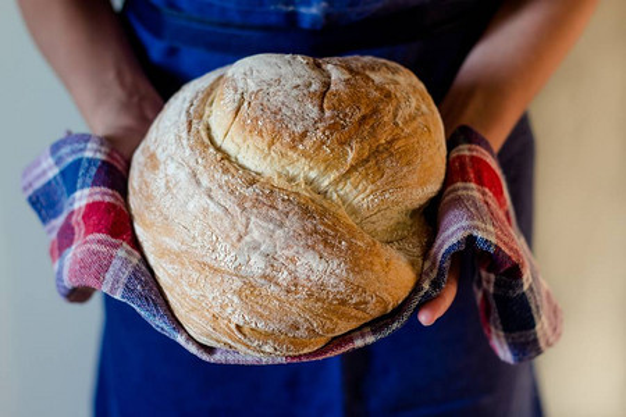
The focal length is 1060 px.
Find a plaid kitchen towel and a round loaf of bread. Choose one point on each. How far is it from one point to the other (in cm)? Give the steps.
Plaid kitchen towel: pixel (127, 277), depth ≈ 80.2 cm
Round loaf of bread: pixel (288, 199), depth ≈ 76.7 cm
Difference across the image ≈ 13.6 cm
Depth difference = 80.2 − 76.7 = 3.5 cm
Total distance = √(difference across the image² + depth difference²) = √(13.6² + 3.5²) = 14.0 cm
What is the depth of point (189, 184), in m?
0.786
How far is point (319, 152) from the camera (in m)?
0.775
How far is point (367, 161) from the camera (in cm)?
78.6
